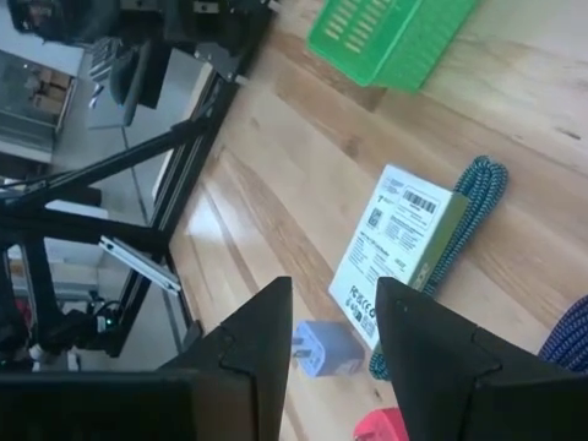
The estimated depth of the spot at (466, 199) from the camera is 9.6 in.
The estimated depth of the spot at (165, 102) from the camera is 34.1 in.
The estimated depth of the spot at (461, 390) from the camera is 2.4 in.
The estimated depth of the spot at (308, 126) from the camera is 17.1 in.
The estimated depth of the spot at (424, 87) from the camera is 12.4 in.
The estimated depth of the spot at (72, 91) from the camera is 166.8 in.
